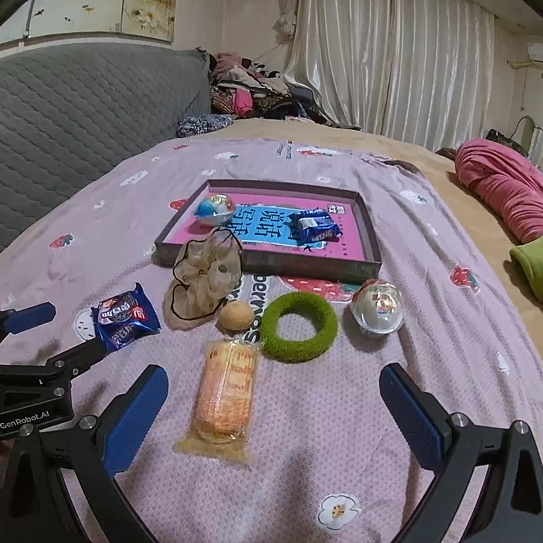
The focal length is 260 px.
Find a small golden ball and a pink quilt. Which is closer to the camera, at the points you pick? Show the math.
Small golden ball: pixel (237, 315), depth ≈ 24.5 cm
Pink quilt: pixel (478, 163), depth ≈ 59.4 cm
Comparison: 24.5 < 59.4
Closer: small golden ball
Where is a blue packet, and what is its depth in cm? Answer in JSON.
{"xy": [125, 317], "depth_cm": 22.9}
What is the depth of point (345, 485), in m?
0.143
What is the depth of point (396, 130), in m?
2.048
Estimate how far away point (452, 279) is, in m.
0.318
